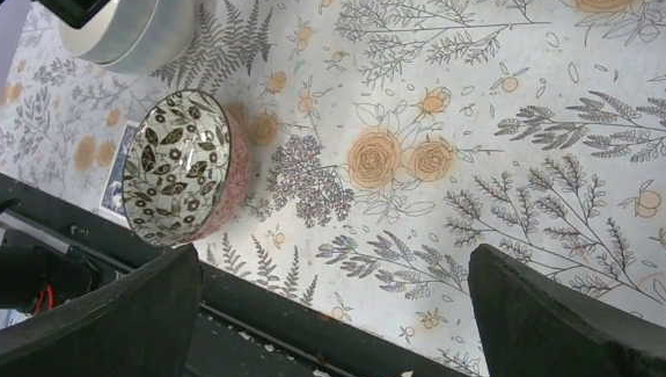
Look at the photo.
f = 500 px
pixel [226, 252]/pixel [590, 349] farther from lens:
Pixel [226, 252]
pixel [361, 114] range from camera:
0.35 m
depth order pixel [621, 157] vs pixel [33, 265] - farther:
Pixel [33, 265]
